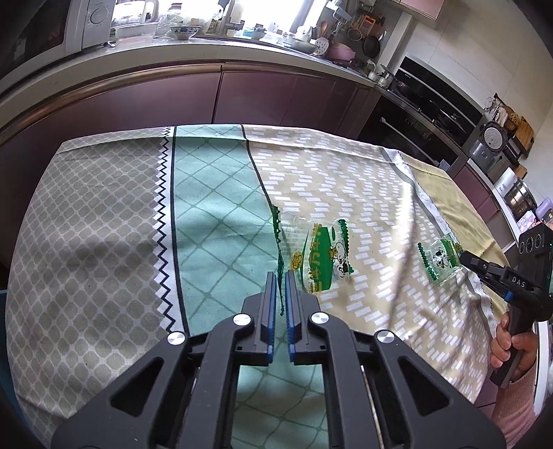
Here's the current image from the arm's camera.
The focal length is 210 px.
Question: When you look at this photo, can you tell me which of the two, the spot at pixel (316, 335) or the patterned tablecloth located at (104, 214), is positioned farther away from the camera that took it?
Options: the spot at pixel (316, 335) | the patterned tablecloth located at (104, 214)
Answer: the patterned tablecloth located at (104, 214)

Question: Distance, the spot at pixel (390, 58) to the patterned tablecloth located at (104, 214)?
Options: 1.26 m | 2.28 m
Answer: 2.28 m

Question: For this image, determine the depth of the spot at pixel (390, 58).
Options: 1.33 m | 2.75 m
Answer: 1.33 m

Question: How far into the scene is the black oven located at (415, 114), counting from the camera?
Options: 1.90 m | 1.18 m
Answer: 1.18 m

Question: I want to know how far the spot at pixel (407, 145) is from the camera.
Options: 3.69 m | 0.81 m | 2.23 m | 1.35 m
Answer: 1.35 m

